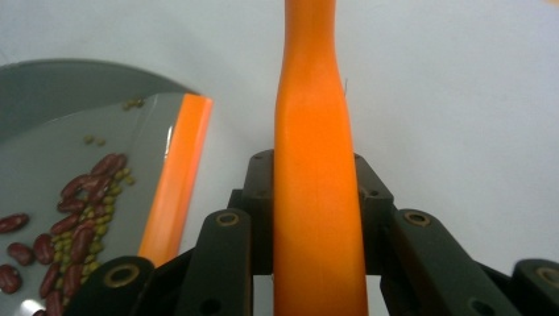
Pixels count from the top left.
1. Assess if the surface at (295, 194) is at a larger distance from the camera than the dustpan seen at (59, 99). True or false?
False
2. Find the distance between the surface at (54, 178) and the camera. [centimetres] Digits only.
16.2
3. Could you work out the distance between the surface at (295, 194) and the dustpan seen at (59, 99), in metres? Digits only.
0.172
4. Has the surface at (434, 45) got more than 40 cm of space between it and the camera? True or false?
False
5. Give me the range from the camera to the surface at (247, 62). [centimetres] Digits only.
18.9
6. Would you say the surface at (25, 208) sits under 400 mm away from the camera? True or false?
True
